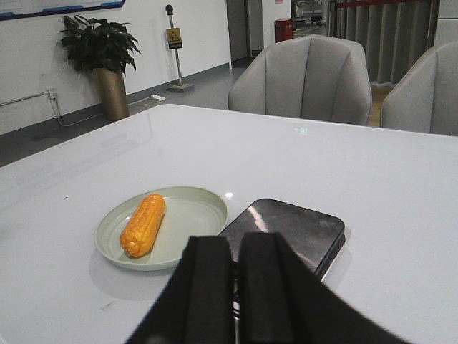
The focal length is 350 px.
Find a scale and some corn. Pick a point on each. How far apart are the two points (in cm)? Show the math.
Scale: pixel (293, 228), depth ≈ 46.3 cm
Corn: pixel (144, 224), depth ≈ 49.3 cm
Offset in the image plane ≈ 20.3 cm
Depth offset = 49.3 − 46.3 = 3.0 cm
Straight-line distance = √(offset in the image plane² + depth offset²) = √(20.3² + 3.0²) = 20.5 cm
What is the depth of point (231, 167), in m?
0.729
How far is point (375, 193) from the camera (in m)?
0.590
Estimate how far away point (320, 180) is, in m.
0.642
